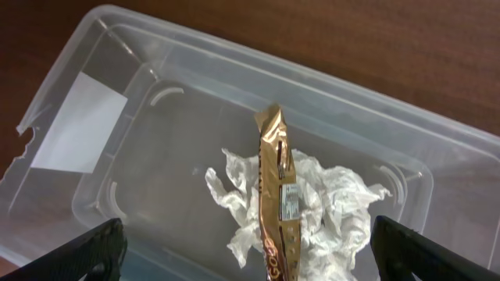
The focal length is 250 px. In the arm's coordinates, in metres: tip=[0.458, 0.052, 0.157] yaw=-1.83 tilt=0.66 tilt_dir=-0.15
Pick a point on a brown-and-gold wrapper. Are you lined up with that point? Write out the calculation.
Brown-and-gold wrapper: at (277, 196)
Going straight down, the gripper lands at: (261, 210)
Error right in the image ≈ 0.013 m
Error up in the image ≈ 0.012 m
Image right, in the arm's axes = (cos(yaw), sin(yaw)) = (cos(-1.83), sin(-1.83)) = (-0.256, -0.967)
Image up, in the arm's axes = (-sin(yaw), cos(yaw)) = (0.967, -0.256)
Move = error right * image right + error up * image up = 0.013 * (-0.256, -0.967) + 0.012 * (0.967, -0.256) = (0.008, -0.016) m
Target = tip + move = (0.458, 0.052) + (0.008, -0.016) = (0.466, 0.036) m
Distance to move = sqrt(0.008^2 + (-0.016)^2) = 0.018 m
Lined up (within 0.02 m)? 0.018 < 0.02, so yes
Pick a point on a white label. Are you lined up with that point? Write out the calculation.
White label: at (79, 126)
Going straight down, the gripper lands at: (261, 210)
Error right in the image ≈ -0.155 m
Error up in the image ≈ 0.070 m
Image right, in the arm's axes = (cos(yaw), sin(yaw)) = (cos(-1.83), sin(-1.83)) = (-0.256, -0.967)
Image up, in the arm's axes = (-sin(yaw), cos(yaw)) = (0.967, -0.256)
Move = error right * image right + error up * image up = -0.155 * (-0.256, -0.967) + 0.070 * (0.967, -0.256) = (0.107, 0.132) m
Target = tip + move = (0.458, 0.052) + (0.107, 0.132) = (0.565, 0.184) m
Distance to move = sqrt(0.107^2 + 0.132^2) = 0.170 m
Lined up (within 0.02 m)? 0.170 >= 0.02, so no
